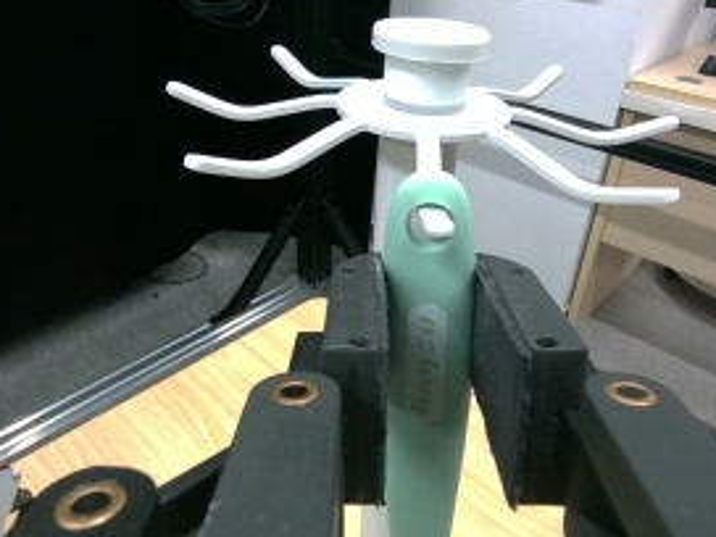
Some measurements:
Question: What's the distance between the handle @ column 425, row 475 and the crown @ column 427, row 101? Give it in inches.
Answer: 3.3 inches.

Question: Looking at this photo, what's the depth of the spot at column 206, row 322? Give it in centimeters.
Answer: 167.5 centimeters.

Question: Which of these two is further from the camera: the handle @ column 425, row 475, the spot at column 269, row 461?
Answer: The handle @ column 425, row 475.

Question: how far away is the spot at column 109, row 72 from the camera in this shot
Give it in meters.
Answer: 1.364 meters.

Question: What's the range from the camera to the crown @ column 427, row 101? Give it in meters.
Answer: 0.117 meters.

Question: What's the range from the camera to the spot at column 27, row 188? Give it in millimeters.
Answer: 1333 millimeters.

